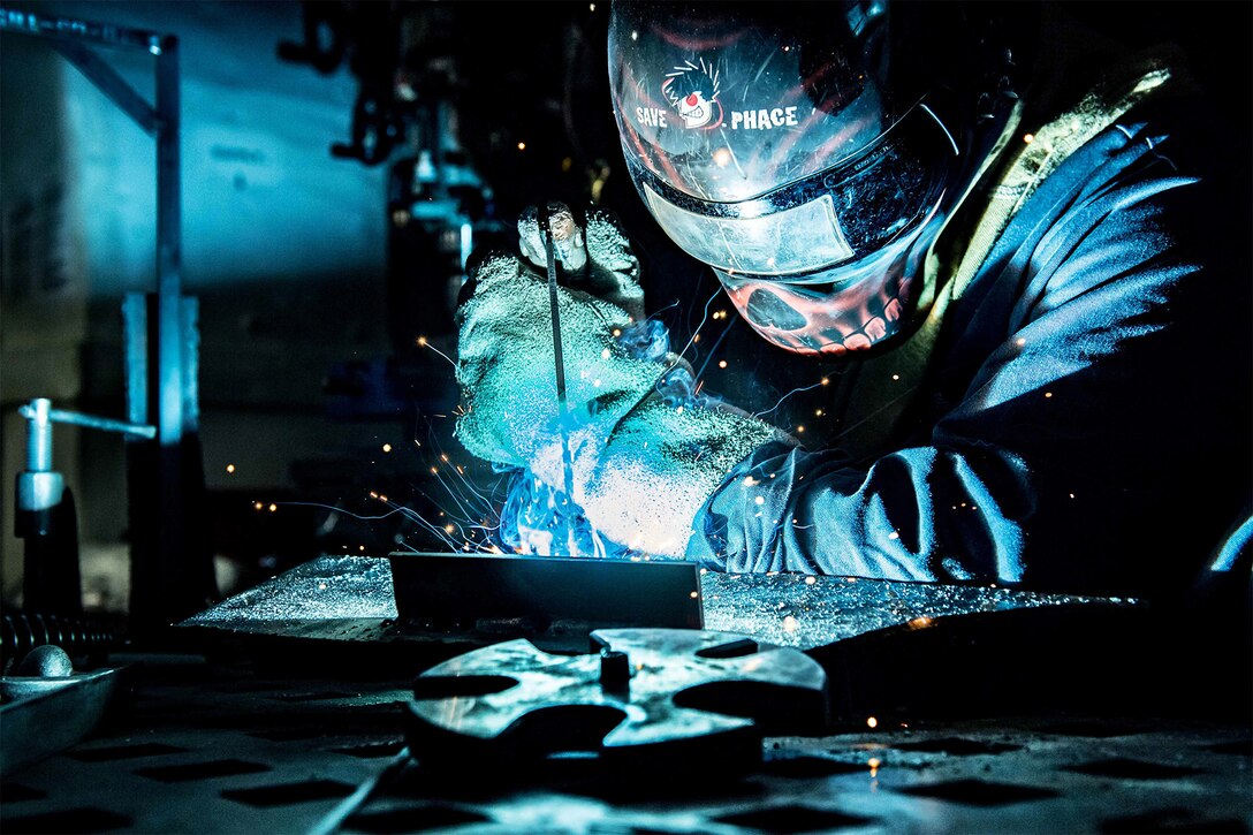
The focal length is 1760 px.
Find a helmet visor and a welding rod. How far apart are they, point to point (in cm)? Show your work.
Helmet visor: pixel (815, 207), depth ≈ 108.1 cm
Welding rod: pixel (556, 350), depth ≈ 113.2 cm
Gap in the image plane ≈ 18.3 cm
Depth gap = 113.2 - 108.1 = 5.1 cm
Total distance = √(gap in the image plane² + depth gap²) = √(18.3² + 5.1²) = 19.0 cm
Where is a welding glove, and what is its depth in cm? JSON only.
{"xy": [601, 382], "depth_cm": 117.7}
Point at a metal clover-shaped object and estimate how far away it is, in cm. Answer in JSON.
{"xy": [620, 701], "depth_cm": 80.5}
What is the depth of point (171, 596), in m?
1.638
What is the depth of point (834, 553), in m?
1.051
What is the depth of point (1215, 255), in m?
1.079
